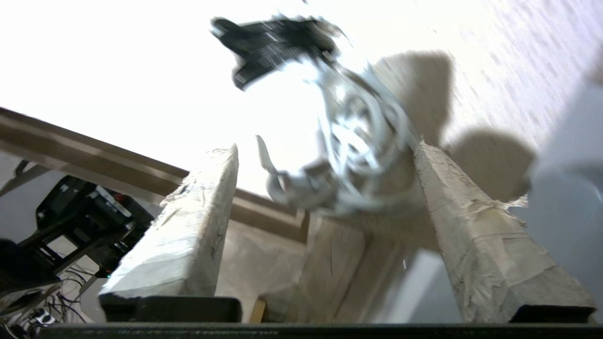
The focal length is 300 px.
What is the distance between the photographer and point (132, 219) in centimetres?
99.4

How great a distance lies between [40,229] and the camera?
99.3 centimetres

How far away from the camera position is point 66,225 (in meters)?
0.98

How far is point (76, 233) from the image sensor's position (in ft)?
3.28

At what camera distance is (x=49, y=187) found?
96.8cm

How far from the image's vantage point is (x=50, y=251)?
983mm

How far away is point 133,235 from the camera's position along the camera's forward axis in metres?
1.01

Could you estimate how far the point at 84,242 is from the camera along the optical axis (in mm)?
1011

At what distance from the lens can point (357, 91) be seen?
140 mm
